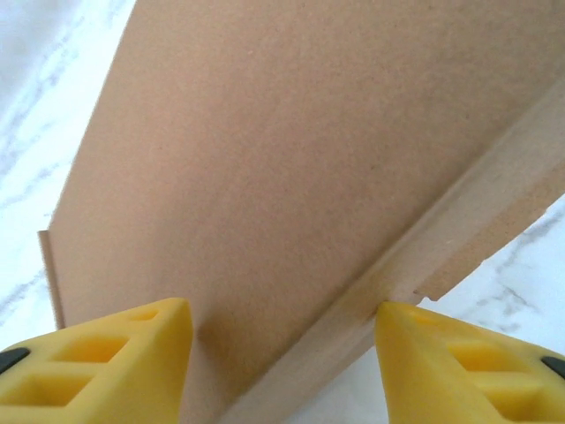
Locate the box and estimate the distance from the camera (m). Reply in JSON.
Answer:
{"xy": [291, 150], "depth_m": 0.085}

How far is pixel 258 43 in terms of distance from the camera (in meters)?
0.097

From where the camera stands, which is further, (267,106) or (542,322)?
(542,322)

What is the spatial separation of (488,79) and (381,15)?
2.6cm

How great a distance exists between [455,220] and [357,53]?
0.135 feet

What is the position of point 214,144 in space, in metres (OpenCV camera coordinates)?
(-0.020, -0.020, 0.106)

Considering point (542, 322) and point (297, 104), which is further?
point (542, 322)

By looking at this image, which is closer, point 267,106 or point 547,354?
point 547,354

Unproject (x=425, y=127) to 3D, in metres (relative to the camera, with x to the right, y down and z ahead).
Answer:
(0.026, -0.015, 0.063)

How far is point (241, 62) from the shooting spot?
0.332ft

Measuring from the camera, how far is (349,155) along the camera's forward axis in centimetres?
7.4

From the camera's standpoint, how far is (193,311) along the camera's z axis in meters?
0.105

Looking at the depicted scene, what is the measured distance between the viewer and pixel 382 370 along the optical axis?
9.2 cm

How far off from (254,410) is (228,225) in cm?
5.9

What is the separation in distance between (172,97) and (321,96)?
0.068 m

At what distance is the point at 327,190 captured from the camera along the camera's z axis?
0.077 metres

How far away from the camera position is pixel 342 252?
2.87 inches

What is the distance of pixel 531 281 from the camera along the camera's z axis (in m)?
0.138
